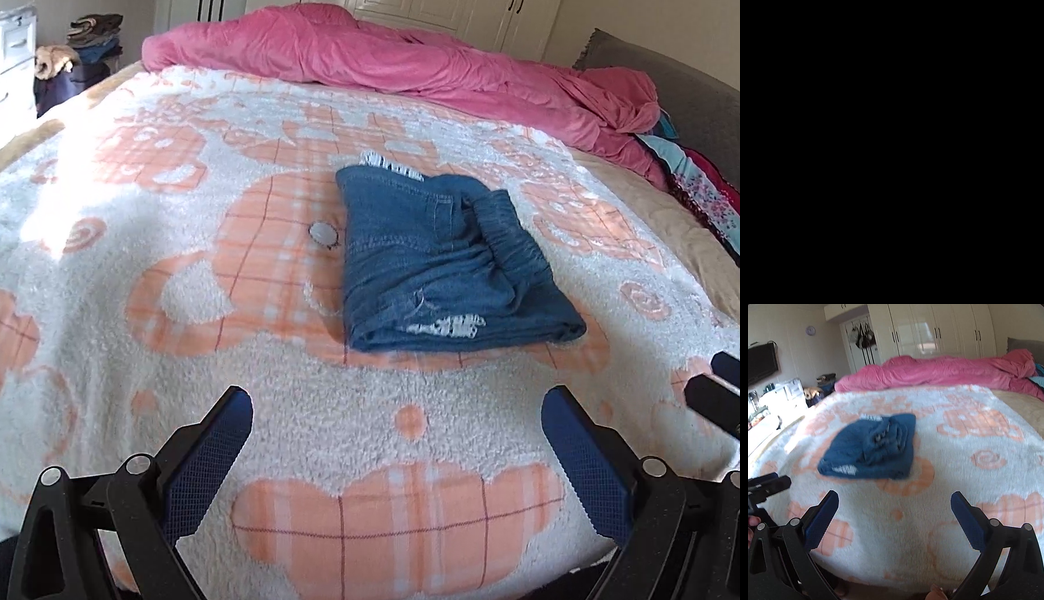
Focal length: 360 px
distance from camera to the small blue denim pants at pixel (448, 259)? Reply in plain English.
21.4 cm from the camera.
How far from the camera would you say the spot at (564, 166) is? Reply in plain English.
61.0 cm from the camera.
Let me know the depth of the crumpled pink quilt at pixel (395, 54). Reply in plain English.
I'd say 71.4 cm.
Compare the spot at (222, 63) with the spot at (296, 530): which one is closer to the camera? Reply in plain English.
The spot at (296, 530) sits closer.
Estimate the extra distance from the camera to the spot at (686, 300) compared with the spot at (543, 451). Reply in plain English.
My estimate is 16.0 cm.
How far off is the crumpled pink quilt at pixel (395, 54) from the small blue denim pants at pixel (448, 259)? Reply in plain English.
It's about 75.6 cm.
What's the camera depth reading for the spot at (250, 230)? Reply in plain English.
Approximately 27.9 cm.
